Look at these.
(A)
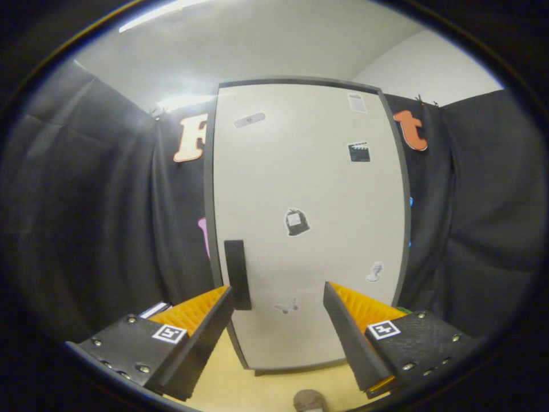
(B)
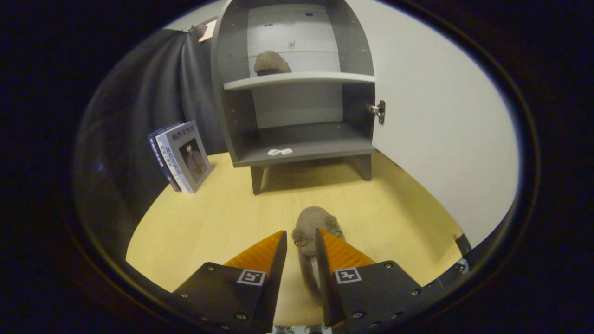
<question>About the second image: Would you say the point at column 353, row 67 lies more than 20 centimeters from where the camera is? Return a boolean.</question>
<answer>True</answer>
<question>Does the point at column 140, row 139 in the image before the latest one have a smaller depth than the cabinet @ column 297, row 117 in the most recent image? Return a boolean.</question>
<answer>False</answer>
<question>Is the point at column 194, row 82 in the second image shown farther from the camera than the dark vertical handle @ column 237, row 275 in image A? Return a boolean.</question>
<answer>True</answer>
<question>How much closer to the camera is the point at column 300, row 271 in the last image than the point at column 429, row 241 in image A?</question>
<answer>46.0 centimeters.</answer>
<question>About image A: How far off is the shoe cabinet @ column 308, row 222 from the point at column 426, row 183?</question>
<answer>Approx. 77.1 centimeters.</answer>
